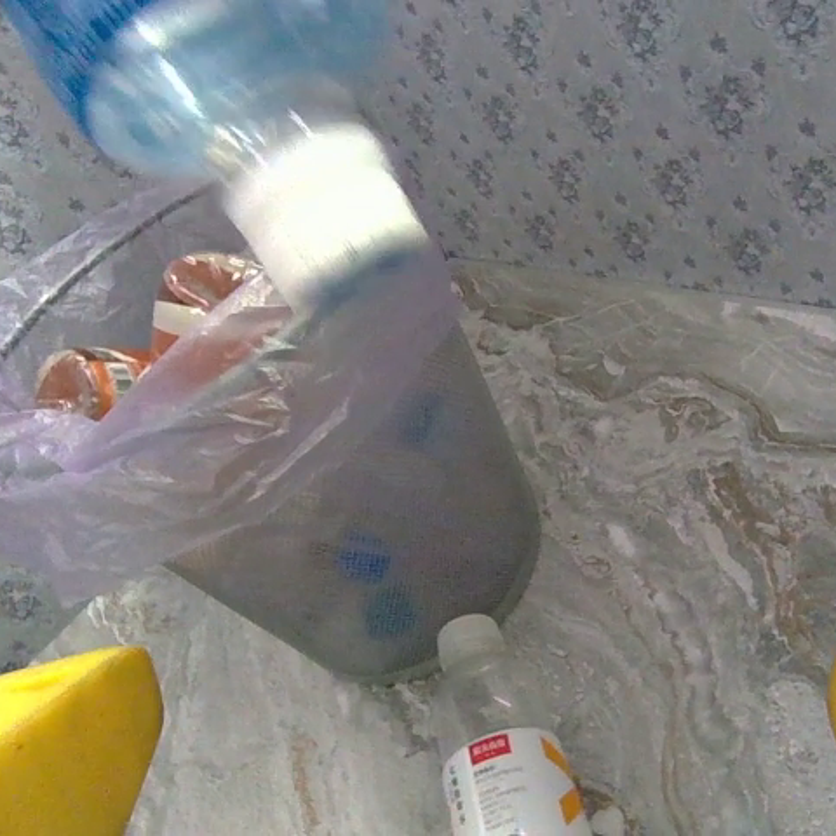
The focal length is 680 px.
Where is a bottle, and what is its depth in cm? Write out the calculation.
Pixel: (507, 774)
Edge pixels: (442, 754), (547, 719)
Size in the image = √((547 − 442)² + (754 − 719)²) = 111 px
Real size ≈ 5.9 cm
Distance = focal length × real size ÷ size in the image = 680 × 5.9 ÷ 111 = 36.1 cm
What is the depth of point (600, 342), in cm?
63.1
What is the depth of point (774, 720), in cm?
36.4
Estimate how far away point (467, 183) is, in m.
0.756
